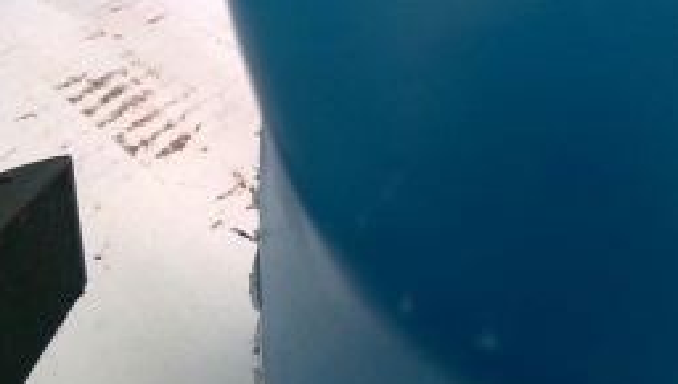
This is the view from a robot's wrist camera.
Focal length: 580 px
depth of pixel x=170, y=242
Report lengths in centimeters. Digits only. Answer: 20.1
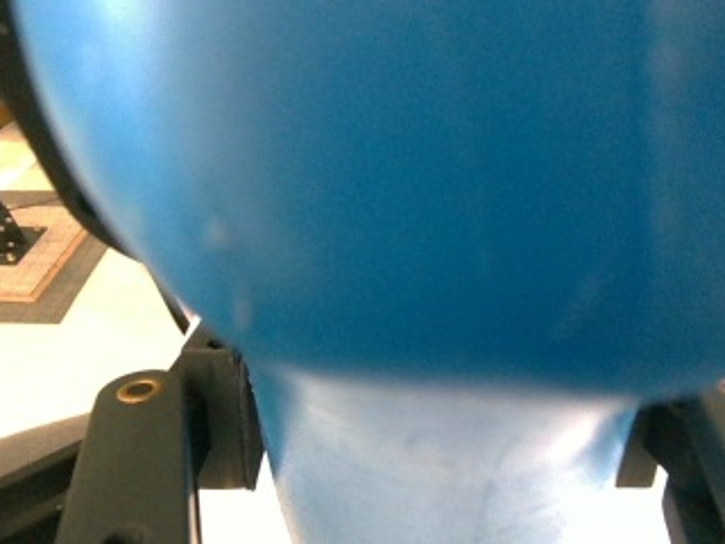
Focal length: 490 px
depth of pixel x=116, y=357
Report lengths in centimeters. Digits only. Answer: 138.8
